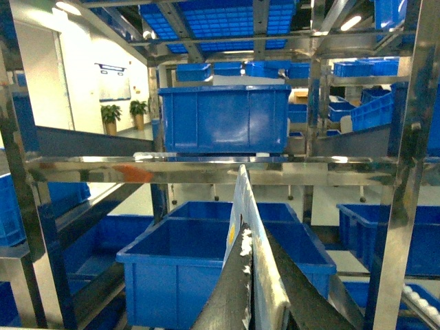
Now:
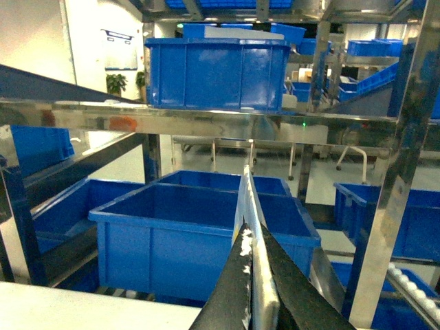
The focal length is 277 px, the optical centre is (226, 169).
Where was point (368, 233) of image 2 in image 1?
[381, 260]
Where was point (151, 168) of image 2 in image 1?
[159, 199]
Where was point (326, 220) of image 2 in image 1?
[332, 241]
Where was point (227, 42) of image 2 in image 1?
[234, 89]
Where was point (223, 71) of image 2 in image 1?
[232, 114]
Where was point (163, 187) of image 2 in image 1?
[176, 221]
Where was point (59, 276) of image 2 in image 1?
[87, 316]
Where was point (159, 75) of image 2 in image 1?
[172, 121]
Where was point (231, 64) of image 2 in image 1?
[238, 108]
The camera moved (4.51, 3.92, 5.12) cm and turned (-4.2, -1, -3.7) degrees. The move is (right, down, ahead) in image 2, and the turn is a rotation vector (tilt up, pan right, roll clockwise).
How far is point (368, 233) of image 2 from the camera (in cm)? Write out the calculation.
Same point in image 1: (381, 260)
Lens distortion: small
Corrected for the turn = (381, 260) rotated by (4.2, 1, 3.7) degrees = (378, 249)
Disparity in y = 249 − 233 = 16 px
Pixels from centre = 249 − 169 = 80 px
Depth = (focal length × move down − pixels from centre × move ahead) / disparity = (277 × 3.92 − 80 × 5.12) / 16 = (1085.84 − 409.6) / 16 = 676.24 / 16 = 42.3 cm
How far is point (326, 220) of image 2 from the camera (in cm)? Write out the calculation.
Same point in image 1: (332, 241)
Lens distortion: small
Corrected for the turn = (332, 241) rotated by (4.2, 1, 3.7) degrees = (332, 227)
Disparity in y = 227 − 220 = 7 px, too small to triangulate
Estimated depth ≈ 117.0 cm
